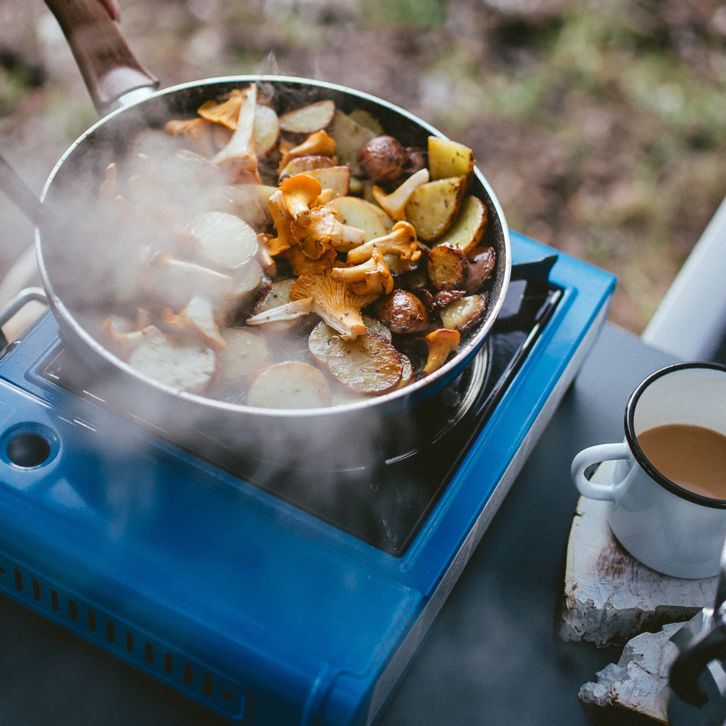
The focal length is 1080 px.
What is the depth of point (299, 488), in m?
0.50
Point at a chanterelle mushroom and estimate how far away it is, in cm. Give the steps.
Position in the image: (241, 144)
Endpoints: (235, 181), (252, 87)
Size in pixels = √((252 - 235)² + (181 - 87)²) = 96 px
Real size ≈ 5.0 cm
Depth = focal length × real size / size in pixels = 1080 × 5.0 / 96 = 56.2 cm
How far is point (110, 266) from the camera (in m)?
0.53
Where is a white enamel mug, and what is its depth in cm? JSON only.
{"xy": [671, 505], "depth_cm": 49.6}
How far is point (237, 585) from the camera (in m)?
0.47
